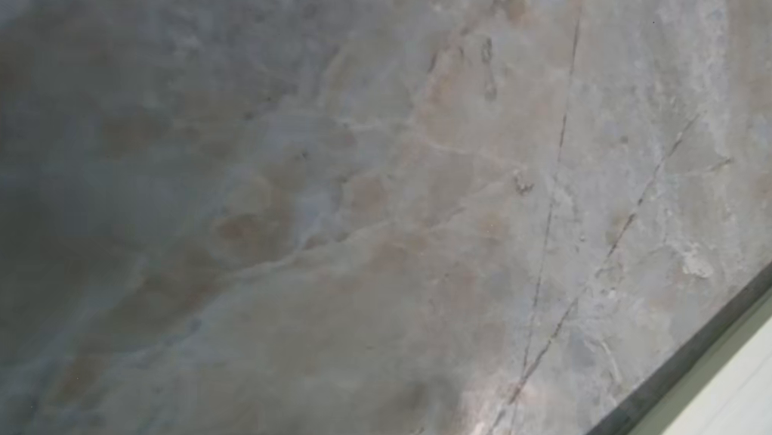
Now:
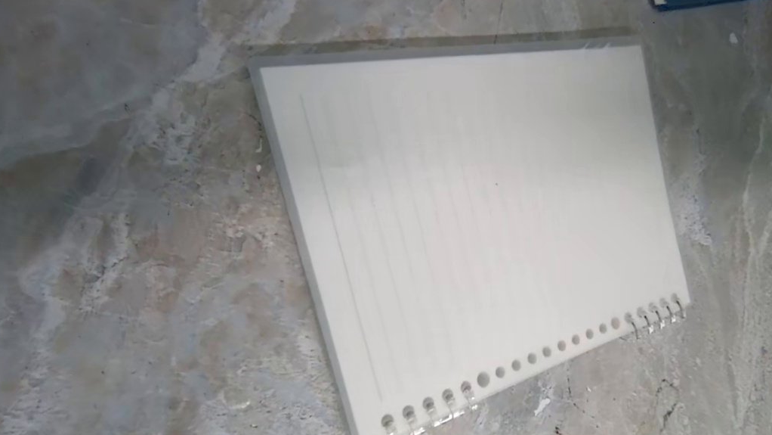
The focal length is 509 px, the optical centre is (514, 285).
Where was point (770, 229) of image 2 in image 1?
out of view
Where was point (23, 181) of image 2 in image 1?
out of view
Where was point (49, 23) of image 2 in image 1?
out of view
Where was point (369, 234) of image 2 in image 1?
out of view
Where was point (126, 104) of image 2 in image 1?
out of view
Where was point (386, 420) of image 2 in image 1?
out of view
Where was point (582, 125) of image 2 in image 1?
[713, 242]
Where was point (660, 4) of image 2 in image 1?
out of view
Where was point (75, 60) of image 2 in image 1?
out of view
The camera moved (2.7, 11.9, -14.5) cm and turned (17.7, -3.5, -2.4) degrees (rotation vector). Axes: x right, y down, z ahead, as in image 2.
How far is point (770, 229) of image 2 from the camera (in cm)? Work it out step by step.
Match in image 1: out of view, so can't triangulate
Estimated depth: about 37.0 cm
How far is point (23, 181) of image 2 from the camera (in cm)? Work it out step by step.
Match in image 1: out of view, so can't triangulate
Estimated depth: about 17.0 cm
